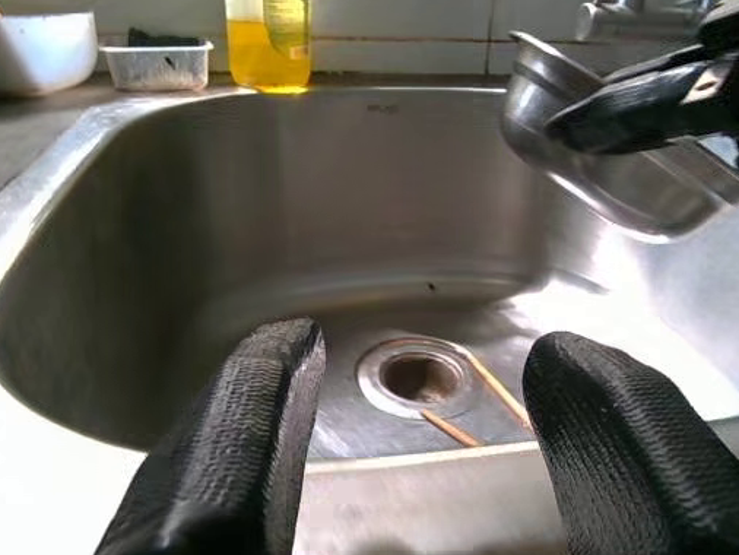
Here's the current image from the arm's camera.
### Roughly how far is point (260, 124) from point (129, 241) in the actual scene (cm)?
~18.2 cm

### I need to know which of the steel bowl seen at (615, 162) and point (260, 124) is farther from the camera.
Point (260, 124).

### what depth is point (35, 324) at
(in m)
That's 0.203 m.

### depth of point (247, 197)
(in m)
I'd say 0.502 m.

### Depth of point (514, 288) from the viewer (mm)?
Maybe 573 mm.

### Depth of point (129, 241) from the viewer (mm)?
Estimated at 357 mm.

